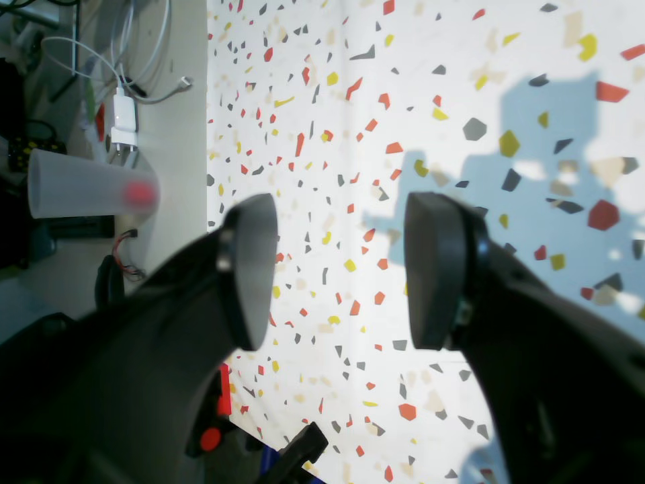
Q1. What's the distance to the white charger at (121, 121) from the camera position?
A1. about 62.5 cm

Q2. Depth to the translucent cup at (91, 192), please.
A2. about 50.1 cm

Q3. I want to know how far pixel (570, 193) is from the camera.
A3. about 18.0 cm

